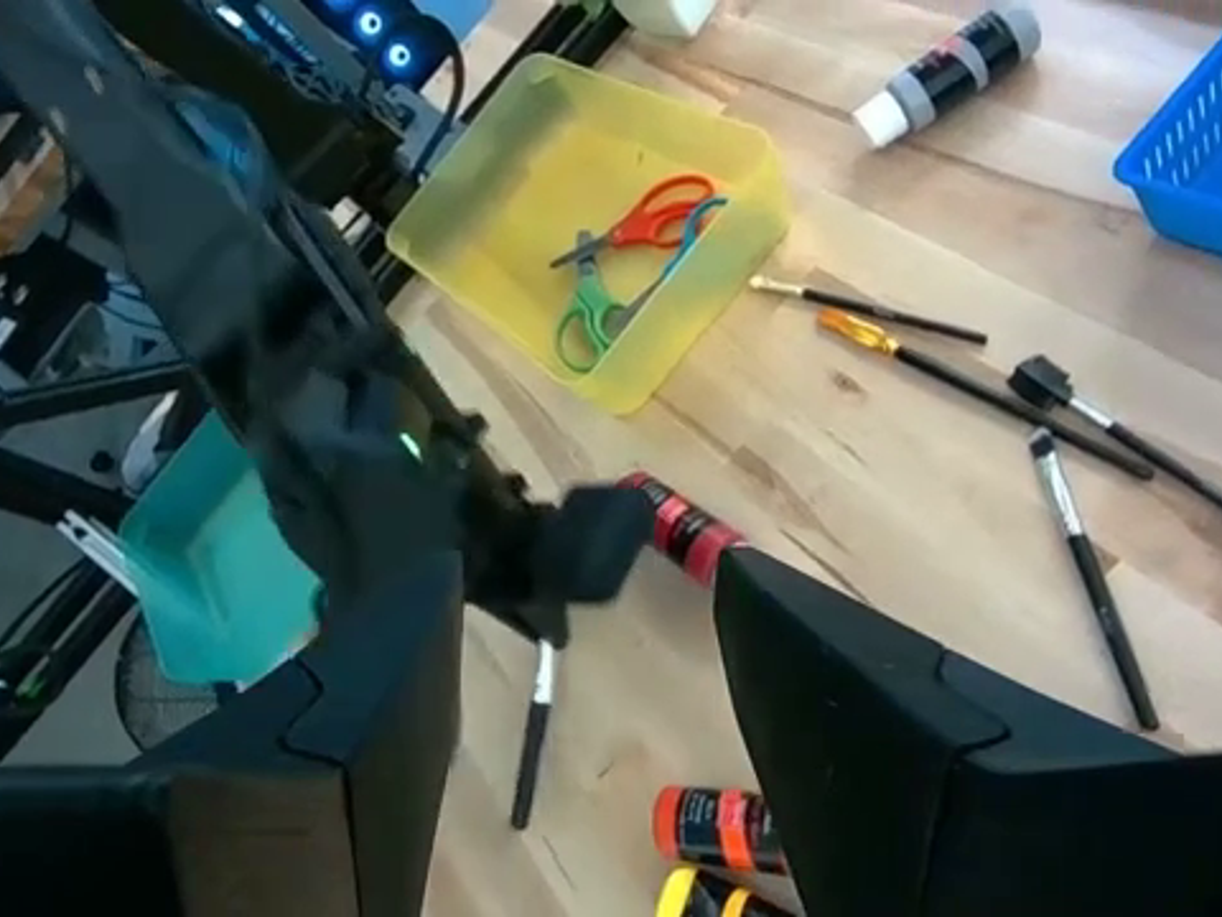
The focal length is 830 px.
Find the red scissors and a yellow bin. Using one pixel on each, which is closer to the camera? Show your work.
Red scissors: pixel (653, 225), depth ≈ 57.4 cm
Yellow bin: pixel (579, 138), depth ≈ 65.8 cm
Comparison: 57.4 < 65.8
Closer: red scissors
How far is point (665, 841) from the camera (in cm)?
38.8
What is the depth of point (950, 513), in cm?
40.0
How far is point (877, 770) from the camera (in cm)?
7.3
